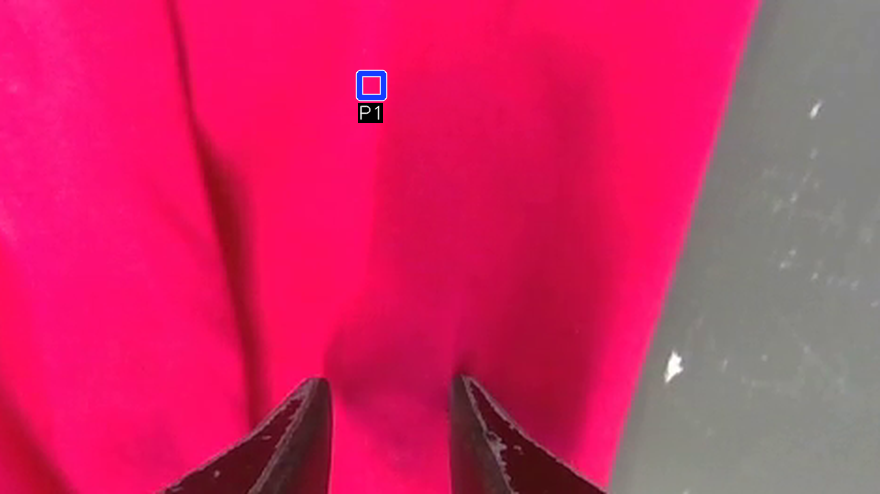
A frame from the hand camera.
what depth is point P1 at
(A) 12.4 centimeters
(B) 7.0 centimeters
(A)
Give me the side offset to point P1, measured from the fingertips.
left by 0.2 centimeters
